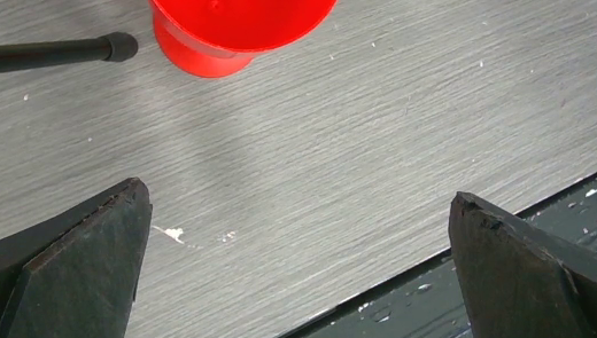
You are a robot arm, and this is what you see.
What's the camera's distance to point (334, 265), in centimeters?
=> about 37.5cm
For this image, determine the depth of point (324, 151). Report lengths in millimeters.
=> about 365mm
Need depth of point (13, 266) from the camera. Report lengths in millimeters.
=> about 85mm
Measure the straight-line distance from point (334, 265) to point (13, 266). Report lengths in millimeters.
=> about 305mm
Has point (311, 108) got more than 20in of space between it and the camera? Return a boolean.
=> false
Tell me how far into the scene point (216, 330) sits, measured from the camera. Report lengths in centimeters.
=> about 35.7cm
